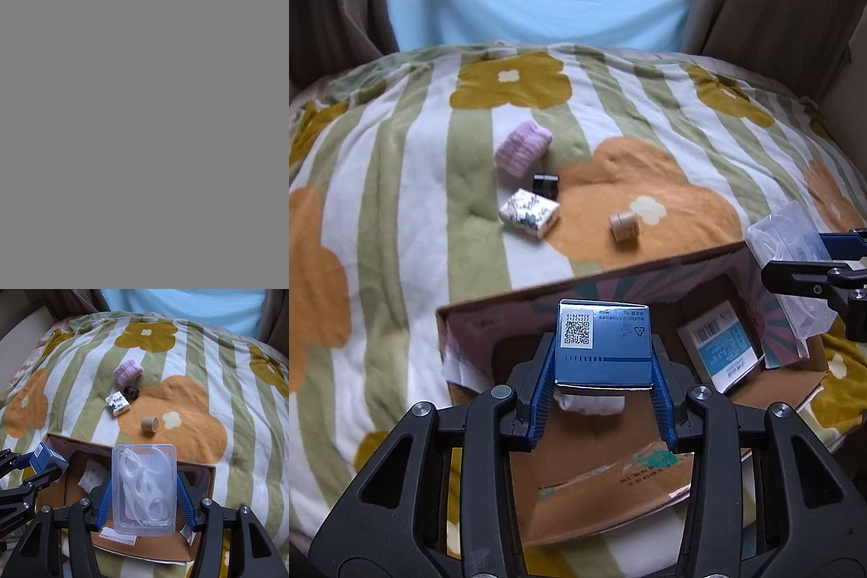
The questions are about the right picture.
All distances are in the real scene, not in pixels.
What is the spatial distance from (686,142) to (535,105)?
0.949ft

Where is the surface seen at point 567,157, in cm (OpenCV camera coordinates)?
(-1.9, -19.7, 38.0)

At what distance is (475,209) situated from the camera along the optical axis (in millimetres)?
338

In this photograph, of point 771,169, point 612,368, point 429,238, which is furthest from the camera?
point 771,169

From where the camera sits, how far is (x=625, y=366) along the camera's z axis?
10.1cm

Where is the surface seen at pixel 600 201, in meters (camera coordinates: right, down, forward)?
(0.030, -0.120, 0.361)

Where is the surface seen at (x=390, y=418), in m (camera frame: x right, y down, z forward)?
(-0.210, 0.141, 0.226)

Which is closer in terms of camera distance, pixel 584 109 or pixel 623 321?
pixel 623 321

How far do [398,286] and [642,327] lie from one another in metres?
0.30

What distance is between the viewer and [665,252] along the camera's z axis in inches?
12.81

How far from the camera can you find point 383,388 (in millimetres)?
236

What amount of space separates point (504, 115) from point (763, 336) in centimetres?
53.2

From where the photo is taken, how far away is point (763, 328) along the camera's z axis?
0.946ft

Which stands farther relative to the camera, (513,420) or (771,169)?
(771,169)

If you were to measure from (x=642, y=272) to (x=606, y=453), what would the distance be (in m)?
0.19

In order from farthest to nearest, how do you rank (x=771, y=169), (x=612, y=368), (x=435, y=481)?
1. (x=771, y=169)
2. (x=612, y=368)
3. (x=435, y=481)

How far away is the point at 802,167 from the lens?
457 millimetres

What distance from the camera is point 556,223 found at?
0.34 meters

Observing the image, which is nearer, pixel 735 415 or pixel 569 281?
pixel 735 415

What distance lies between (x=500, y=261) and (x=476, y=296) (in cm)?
5.2

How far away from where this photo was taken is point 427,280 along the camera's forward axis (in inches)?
11.52

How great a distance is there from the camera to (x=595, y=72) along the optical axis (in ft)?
1.61

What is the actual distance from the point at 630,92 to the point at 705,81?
0.28 meters
